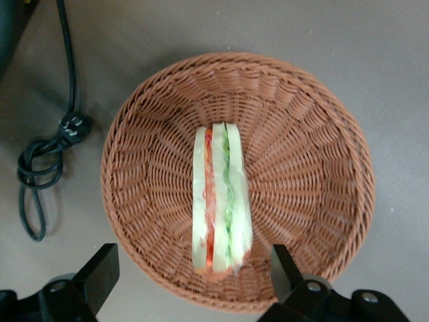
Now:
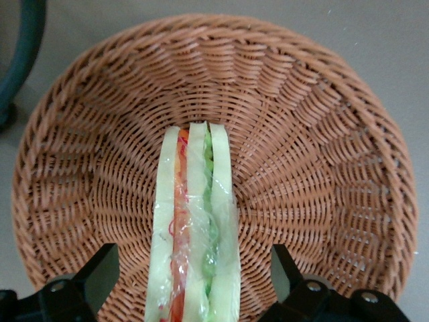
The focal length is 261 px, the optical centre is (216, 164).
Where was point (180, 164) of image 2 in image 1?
[207, 153]
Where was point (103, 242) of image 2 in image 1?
[158, 211]
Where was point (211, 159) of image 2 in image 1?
[228, 149]
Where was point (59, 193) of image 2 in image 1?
[128, 177]
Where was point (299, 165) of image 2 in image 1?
[293, 148]
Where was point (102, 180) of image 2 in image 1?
[154, 167]
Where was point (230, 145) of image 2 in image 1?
[242, 137]
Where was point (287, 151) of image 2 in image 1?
[283, 139]
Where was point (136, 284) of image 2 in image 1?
[183, 239]
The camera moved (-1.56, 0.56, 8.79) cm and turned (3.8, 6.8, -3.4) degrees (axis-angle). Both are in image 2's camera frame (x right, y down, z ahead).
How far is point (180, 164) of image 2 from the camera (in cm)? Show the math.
Match in image 1: (207, 153)
Lens distortion: small
Corrected for the turn = (207, 153) rotated by (-3.8, -6.8, 3.4) degrees = (176, 169)
Parallax in y = 169 − 164 = 5 px, too small to triangulate
Depth by eye ≈ 17.7 cm
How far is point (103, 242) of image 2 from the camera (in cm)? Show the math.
Match in image 1: (158, 211)
Lens distortion: small
Corrected for the turn = (158, 211) rotated by (-3.8, -6.8, 3.4) degrees = (120, 226)
Parallax in x = 120 − 103 = 17 px
Pixels from centre = 120 − 216 = -96 px
Depth = (focal length × move right − pixels from centre × move ahead) / parallax = (261 × (-1.56) − (-96) × 8.79) / 17 = (-407.16 − (-843.84)) / 17 = 436.68 / 17 = 25.7 cm
